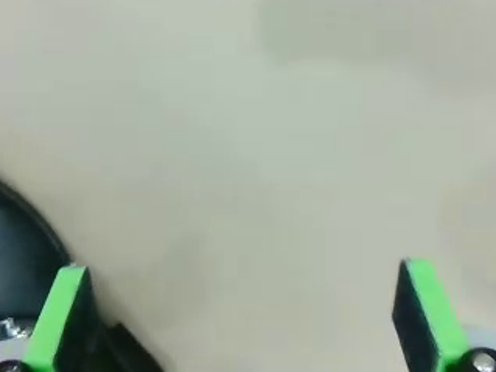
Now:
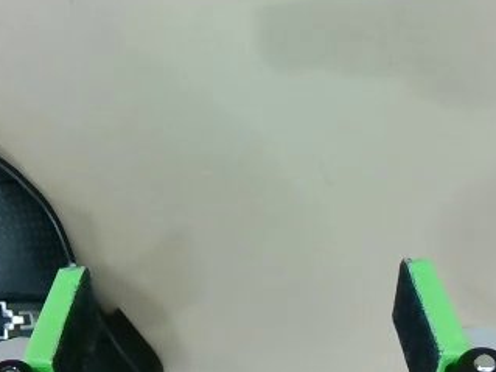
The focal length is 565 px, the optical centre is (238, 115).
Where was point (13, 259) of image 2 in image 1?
[15, 278]
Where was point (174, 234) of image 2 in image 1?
[170, 249]
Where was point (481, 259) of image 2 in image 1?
[470, 265]
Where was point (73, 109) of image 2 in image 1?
[67, 132]
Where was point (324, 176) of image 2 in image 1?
[311, 190]
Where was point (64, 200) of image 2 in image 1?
[63, 219]
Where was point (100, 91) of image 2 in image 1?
[92, 113]
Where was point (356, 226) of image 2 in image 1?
[346, 237]
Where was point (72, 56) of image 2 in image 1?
[63, 81]
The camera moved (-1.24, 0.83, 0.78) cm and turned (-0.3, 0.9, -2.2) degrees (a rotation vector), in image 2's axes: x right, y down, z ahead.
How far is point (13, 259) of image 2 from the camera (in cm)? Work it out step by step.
Same point in image 1: (15, 278)
Lens distortion: too large to triangulate
Depth by eye: about 33.0 cm
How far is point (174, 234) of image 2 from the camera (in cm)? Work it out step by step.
Same point in image 1: (170, 249)
Lens distortion: small
With the camera's turn undone = (170, 249) rotated by (0.3, -0.9, 2.2) degrees = (156, 243)
Parallax in x = 156 - 174 = -18 px
Pixels from centre = 156 - 238 = -82 px
Depth = (focal length * move right - pixels from centre * move ahead) / parallax = (565 * (-1.24) - (-82) * 0.78) / (-18) = (-700.6 - (-63.96)) / (-18) = -636.64 / (-18) = 35.4 cm
